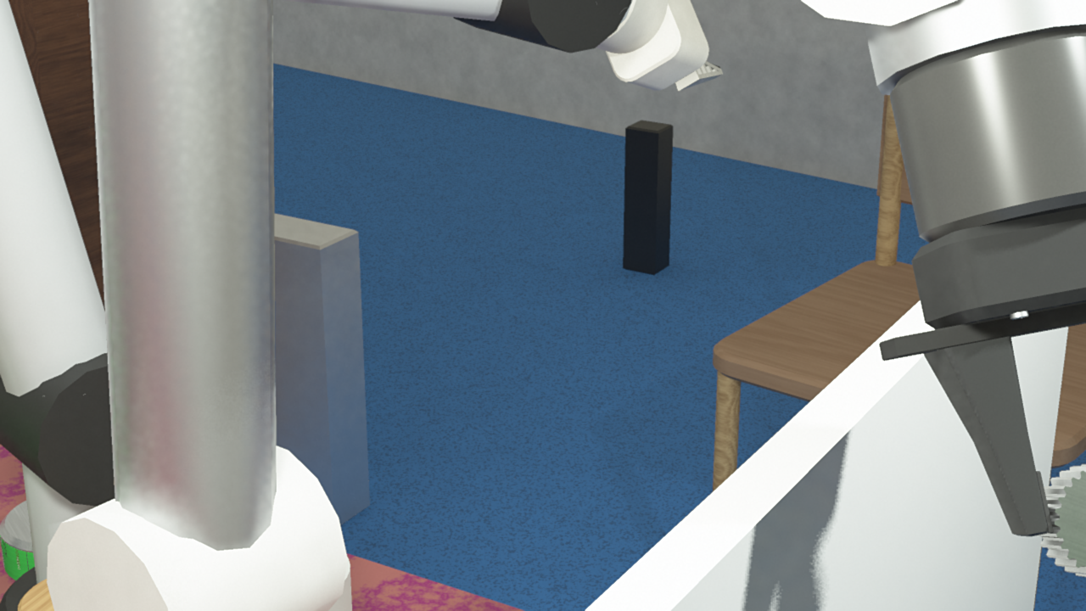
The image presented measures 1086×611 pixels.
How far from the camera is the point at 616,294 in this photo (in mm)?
3409

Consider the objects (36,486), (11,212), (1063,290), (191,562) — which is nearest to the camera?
(1063,290)

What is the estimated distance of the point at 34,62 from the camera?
2146mm

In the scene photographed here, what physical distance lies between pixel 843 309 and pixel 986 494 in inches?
52.24

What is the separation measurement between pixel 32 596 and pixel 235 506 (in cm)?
20.4

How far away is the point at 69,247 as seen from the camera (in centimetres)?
92.8

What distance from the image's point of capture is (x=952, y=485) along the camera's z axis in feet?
2.309

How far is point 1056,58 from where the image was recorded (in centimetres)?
47.3

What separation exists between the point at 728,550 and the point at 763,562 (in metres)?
0.031

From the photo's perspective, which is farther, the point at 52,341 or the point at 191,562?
the point at 52,341

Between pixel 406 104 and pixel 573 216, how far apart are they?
112.5 centimetres

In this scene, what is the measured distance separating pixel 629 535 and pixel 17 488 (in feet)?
4.464

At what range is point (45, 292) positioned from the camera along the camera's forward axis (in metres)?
0.923

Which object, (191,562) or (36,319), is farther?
(36,319)

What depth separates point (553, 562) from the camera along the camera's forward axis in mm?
2406

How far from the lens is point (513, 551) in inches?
95.88

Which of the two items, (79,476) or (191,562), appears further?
(79,476)

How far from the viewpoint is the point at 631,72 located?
1136mm

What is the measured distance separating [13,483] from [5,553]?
0.147 meters

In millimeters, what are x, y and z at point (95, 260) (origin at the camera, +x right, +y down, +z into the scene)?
(-613, -61, 2295)

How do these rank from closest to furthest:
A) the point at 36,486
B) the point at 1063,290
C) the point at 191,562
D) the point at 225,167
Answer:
1. the point at 1063,290
2. the point at 225,167
3. the point at 191,562
4. the point at 36,486

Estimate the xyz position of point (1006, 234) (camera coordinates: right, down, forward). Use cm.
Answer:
(13.2, -2.0, 47.8)

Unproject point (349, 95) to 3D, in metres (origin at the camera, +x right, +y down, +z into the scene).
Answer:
(-0.570, -0.618, 4.931)
